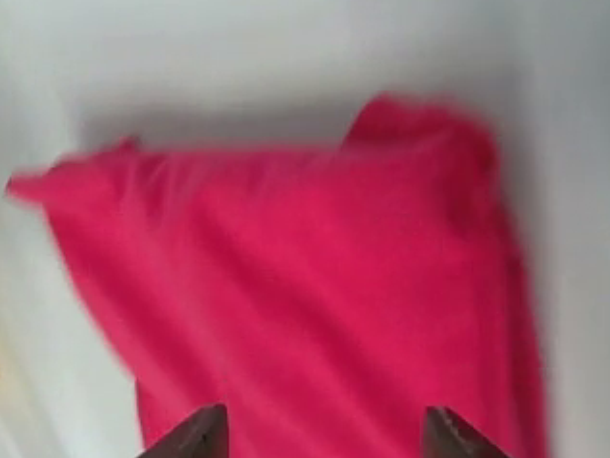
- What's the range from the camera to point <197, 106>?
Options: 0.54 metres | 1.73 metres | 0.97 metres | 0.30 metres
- 0.30 metres
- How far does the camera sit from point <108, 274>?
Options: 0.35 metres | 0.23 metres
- 0.35 metres
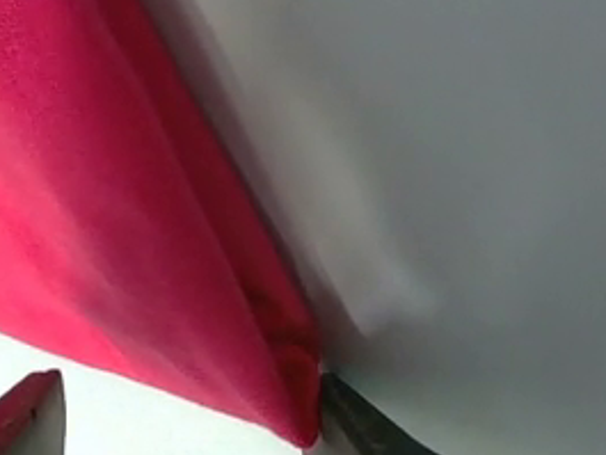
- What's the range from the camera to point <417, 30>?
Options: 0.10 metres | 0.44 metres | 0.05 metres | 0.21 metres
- 0.10 metres
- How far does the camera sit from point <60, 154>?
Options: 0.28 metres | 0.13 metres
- 0.13 metres
